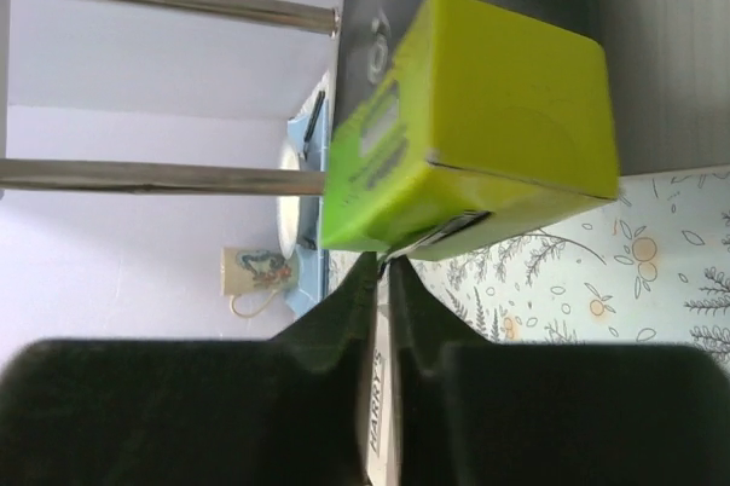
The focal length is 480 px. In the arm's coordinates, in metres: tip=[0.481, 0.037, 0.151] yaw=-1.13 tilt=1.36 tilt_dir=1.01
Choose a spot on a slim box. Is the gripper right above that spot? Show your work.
Slim box: pixel (474, 96)
Going straight down, the gripper lands at: (681, 258)
Gap right in the picture ≈ 0.060 m, ignoring height (the point only appears left of the landing spot because of the viewpoint)
Gap up in the picture ≈ 0.035 m
Picture right, in the arm's axes = (cos(yaw), sin(yaw)) = (cos(-1.13), sin(-1.13)) = (0.427, -0.904)
Picture up, in the arm's axes = (-sin(yaw), cos(yaw)) = (0.904, 0.427)
Move = gap right × picture right + gap up × picture up = 0.060 × (0.427, -0.904) + 0.035 × (0.904, 0.427) = (0.057, -0.039) m
New position = tip + move = (0.481, 0.037) + (0.057, -0.039) = (0.538, -0.002) m
Length of the move = √(0.057² + (-0.039)²) = 0.069 m
Lined up (within 0.02 m)? 0.069 ≥ 0.02, so no
